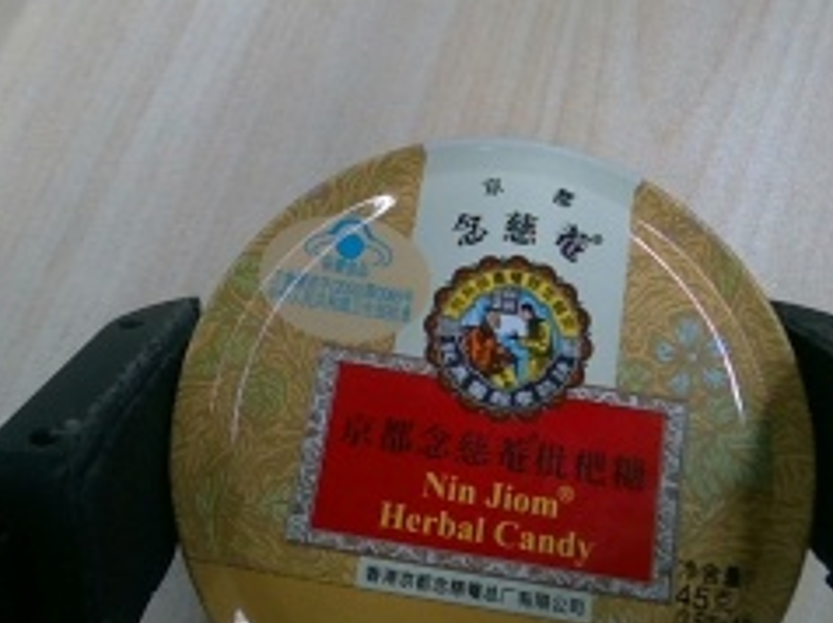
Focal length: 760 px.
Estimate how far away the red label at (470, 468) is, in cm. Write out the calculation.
Real size ≈ 3.3 cm
Endpoints: (323, 445), (655, 497)
Apparent size = √((655 - 323)² + (497 - 445)²) = 336 px
Depth = focal length · real size / apparent size = 760 · 3.3 / 336 = 7.5 cm
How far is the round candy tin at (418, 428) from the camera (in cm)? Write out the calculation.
Real size ≈ 6.5 cm
Endpoints: (176, 428), (806, 428)
Apparent size = 806 - 176 = 630 px
Depth = focal length · real size / apparent size = 760 · 6.5 / 630 = 7.8 cm
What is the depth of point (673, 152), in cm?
12.1
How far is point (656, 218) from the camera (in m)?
0.080
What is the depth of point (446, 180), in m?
0.082
